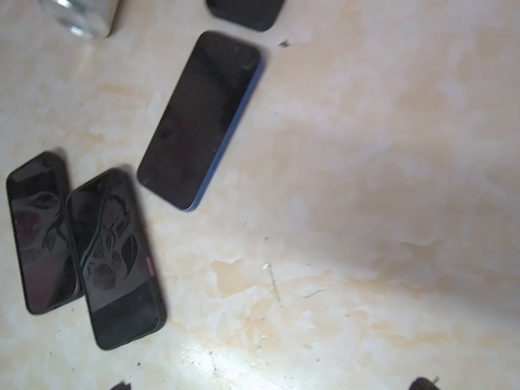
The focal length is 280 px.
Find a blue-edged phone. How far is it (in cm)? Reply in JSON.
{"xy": [200, 121], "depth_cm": 25.2}
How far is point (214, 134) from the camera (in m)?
0.246
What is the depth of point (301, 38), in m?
0.242
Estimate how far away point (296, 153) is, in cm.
23.3
